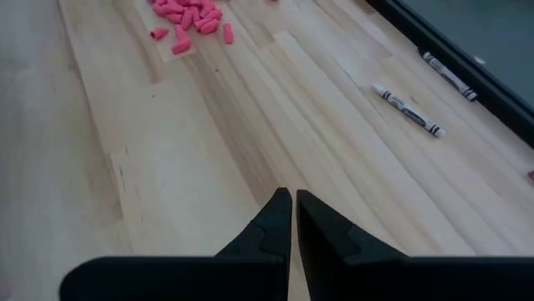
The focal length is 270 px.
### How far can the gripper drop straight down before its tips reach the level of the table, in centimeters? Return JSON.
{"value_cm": 13.3}

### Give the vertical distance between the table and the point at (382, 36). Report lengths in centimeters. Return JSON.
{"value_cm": 0.0}

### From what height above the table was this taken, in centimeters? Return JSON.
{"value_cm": 23.8}

